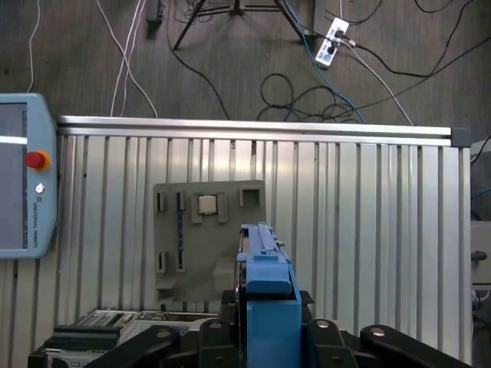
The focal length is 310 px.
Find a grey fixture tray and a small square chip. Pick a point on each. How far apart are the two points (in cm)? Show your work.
Grey fixture tray: pixel (192, 253), depth ~ 55.8 cm
Small square chip: pixel (208, 205), depth ~ 55.4 cm
Gap across the image ~ 9.4 cm
Depth gap = 55.8 - 55.4 = 0.4 cm
Straight-line distance = sqrt(gap across the image**2 + depth gap**2) = sqrt(9.4**2 + 0.4**2) = 9.4 cm
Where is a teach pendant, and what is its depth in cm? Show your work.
Location: (24, 177)
Edges: (29, 93), (29, 258)
Apparent size = 258 - 93 = 165 px
True size ~ 29.4 cm
Distance from the camera = focal length * true size / apparent size = 310 * 29.4 / 165 = 55.2 cm
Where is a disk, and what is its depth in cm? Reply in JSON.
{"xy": [265, 277], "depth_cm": 12.2}
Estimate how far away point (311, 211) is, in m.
0.57
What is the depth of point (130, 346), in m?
0.10
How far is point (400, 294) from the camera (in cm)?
56.8
